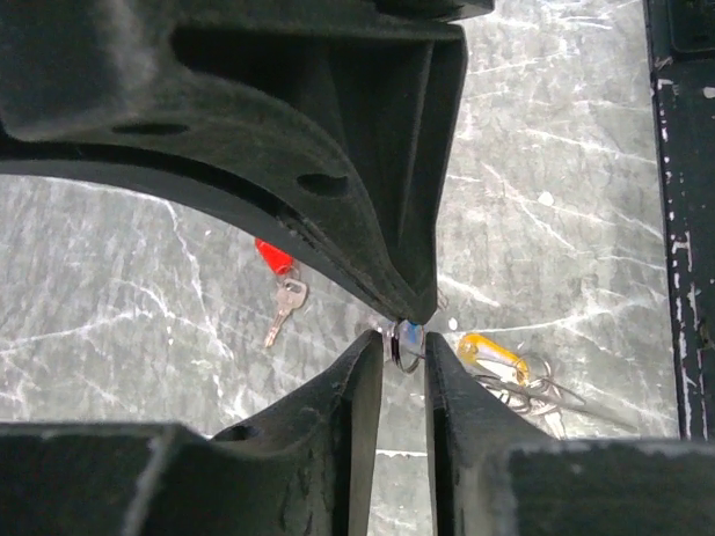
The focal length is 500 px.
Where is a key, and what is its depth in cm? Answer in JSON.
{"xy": [292, 289], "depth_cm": 37.5}
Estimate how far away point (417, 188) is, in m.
0.134
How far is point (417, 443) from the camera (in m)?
0.317
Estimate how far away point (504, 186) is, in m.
0.355
